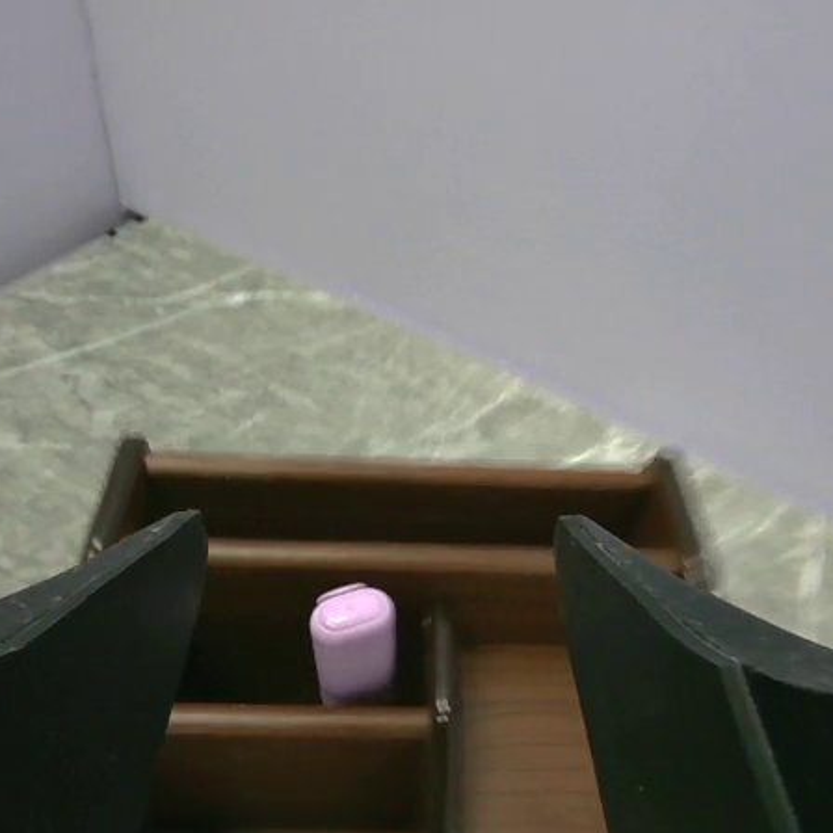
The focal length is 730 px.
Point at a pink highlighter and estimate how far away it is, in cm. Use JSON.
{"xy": [352, 623], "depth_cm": 20.7}
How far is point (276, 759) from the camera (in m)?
0.22
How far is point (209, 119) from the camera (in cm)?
52.5
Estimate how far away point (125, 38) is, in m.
0.53
